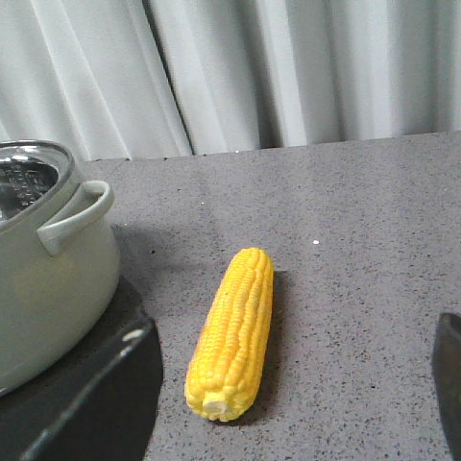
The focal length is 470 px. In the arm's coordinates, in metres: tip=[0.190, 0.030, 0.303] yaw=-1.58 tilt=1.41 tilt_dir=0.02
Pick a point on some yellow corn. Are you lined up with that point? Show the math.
Yellow corn: at (224, 376)
Going straight down, the gripper lands: below the image
Offset right in the image: about -0.070 m
Offset up in the image: about 0.123 m
Image right, in the arm's axes = (cos(yaw), sin(yaw)) = (cos(-1.58), sin(-1.58)) = (-0.009, -1.000)
Image up, in the arm's axes = (-sin(yaw), cos(yaw)) = (1.000, -0.009)
Move = offset right * image right + offset up * image up = -0.070 * (-0.009, -1.000) + 0.123 * (1.000, -0.009) = (0.124, 0.069) m
Target = tip + move = (0.190, 0.030) + (0.124, 0.069) = (0.314, 0.099) m
Distance to move = sqrt(0.124^2 + 0.069^2) = 0.142 m
Lined up (within 0.02 m)? 0.142 >= 0.02, so no
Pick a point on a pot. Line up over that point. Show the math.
Pot: at (51, 249)
Going straight down, the gripper lands: below the image
Offset right in the image: about -0.193 m
Offset up in the image: about 0.208 m
Image right, in the arm's axes = (cos(yaw), sin(yaw)) = (cos(-1.58), sin(-1.58)) = (-0.009, -1.000)
Image up, in the arm's axes = (-sin(yaw), cos(yaw)) = (1.000, -0.009)
Move = offset right * image right + offset up * image up = -0.193 * (-0.009, -1.000) + 0.208 * (1.000, -0.009) = (0.210, 0.191) m
Target = tip + move = (0.190, 0.030) + (0.210, 0.191) = (0.400, 0.221) m
Distance to move = sqrt(0.210^2 + 0.191^2) = 0.284 m
Lined up already (within 0.02 m)? 0.284 >= 0.02, so no
